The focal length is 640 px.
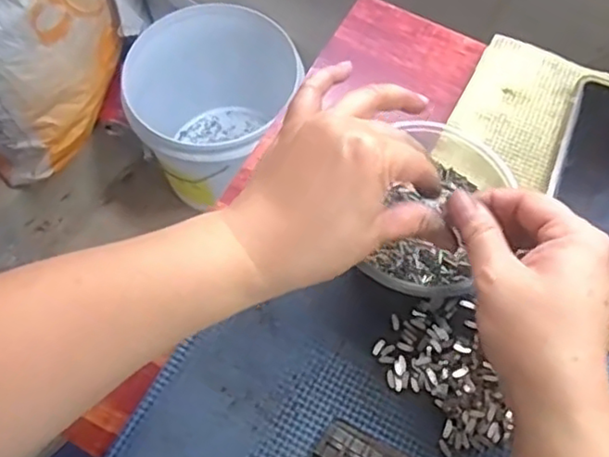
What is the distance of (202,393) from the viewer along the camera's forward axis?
1.251 feet

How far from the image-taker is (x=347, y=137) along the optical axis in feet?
0.990

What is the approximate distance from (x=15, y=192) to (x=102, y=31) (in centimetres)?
30.3

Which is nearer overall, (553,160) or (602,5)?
(553,160)

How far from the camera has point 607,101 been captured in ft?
1.520

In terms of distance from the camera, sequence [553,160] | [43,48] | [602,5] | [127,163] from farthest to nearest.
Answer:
[127,163] > [43,48] > [602,5] > [553,160]

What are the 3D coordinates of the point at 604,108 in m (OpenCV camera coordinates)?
(0.216, -0.086, 0.461)

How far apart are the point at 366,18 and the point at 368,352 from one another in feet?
0.911

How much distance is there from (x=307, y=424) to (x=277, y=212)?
0.445 feet

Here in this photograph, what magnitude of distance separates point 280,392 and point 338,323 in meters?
0.055

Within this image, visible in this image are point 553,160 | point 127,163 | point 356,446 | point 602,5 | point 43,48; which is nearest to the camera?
point 356,446

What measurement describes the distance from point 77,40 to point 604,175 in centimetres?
74.1

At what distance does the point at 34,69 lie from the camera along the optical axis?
2.882 feet

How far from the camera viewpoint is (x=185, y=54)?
3.539ft

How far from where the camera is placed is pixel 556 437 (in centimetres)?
28.2

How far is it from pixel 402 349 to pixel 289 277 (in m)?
0.113

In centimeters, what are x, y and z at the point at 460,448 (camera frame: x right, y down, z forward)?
(8.8, 12.4, 36.8)

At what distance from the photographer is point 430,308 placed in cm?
40.3

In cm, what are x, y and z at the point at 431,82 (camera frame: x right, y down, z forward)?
(9.8, -11.3, 49.4)

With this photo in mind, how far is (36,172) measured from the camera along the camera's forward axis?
3.193 ft

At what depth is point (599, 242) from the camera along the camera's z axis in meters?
0.301

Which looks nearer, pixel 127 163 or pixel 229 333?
pixel 229 333

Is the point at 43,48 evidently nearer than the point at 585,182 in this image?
No
